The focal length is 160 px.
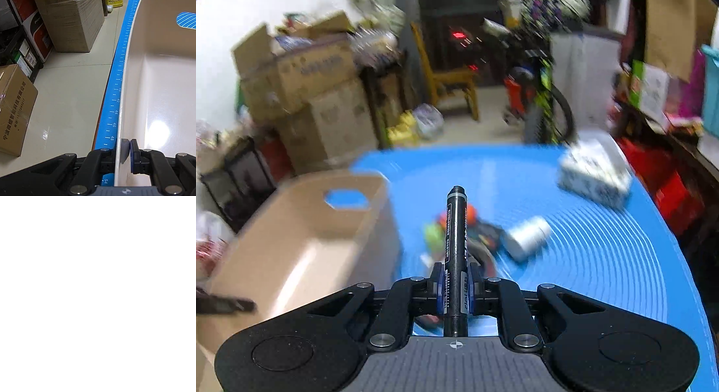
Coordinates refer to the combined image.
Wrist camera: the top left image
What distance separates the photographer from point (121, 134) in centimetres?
10.3

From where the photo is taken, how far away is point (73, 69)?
3.052ft

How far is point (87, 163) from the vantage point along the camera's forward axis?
83 mm

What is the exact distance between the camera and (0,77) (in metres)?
0.69

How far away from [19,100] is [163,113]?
2.312ft

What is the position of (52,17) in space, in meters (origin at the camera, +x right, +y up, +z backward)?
(-0.271, 0.442, -0.796)

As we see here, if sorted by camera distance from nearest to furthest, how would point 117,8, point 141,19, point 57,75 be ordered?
point 141,19 → point 57,75 → point 117,8

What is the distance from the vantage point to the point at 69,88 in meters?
0.86

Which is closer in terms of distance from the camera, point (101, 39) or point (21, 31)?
point (21, 31)

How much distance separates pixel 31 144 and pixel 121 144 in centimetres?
75.0

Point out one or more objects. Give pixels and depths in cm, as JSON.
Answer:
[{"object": "mat", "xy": [115, 101], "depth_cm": 23.4}]

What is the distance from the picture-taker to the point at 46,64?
3.304 ft

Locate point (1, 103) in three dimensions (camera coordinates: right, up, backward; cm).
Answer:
(-42.1, -2.0, -61.3)

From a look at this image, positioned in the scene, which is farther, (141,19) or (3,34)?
(3,34)

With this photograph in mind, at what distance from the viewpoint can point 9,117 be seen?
0.66 metres

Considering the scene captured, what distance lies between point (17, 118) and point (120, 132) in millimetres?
740

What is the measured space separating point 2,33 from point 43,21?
0.26 metres

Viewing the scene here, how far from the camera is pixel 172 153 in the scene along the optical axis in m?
0.18
